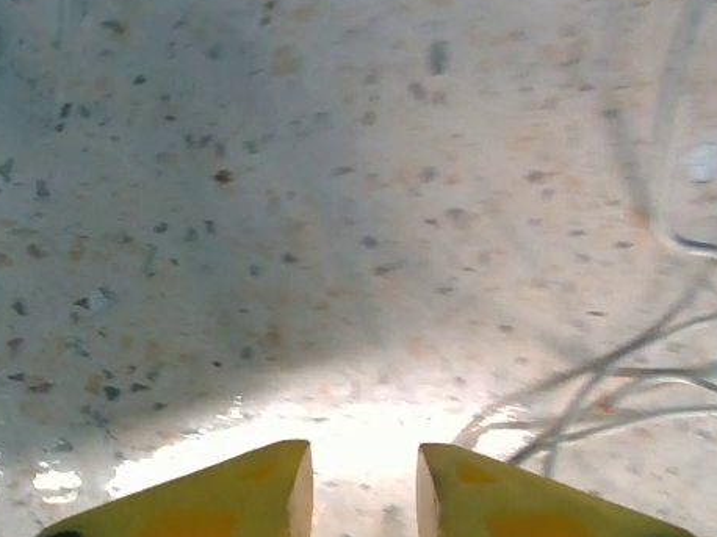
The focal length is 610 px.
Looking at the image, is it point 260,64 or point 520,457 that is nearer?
point 260,64

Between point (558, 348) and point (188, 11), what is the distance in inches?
3.67

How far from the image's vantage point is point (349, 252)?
106 millimetres

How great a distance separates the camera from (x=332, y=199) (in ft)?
0.34

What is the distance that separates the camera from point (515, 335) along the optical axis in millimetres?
121

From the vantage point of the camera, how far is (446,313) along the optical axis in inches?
4.54

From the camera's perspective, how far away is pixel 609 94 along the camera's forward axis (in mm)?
114

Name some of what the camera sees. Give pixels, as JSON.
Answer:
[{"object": "white cables", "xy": [708, 393]}]

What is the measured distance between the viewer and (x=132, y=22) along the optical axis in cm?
8.7

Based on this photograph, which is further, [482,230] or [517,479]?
[482,230]

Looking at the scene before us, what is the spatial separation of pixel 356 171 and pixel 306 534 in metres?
0.06

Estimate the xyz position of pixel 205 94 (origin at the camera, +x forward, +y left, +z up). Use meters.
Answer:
(0.093, 0.023, 0.027)

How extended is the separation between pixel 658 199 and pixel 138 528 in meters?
0.11

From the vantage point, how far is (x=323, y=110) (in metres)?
0.10

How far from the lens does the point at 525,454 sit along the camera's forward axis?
0.427ft

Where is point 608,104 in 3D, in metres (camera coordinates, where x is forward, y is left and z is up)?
(0.114, -0.047, 0.031)

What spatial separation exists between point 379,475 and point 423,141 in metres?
0.07
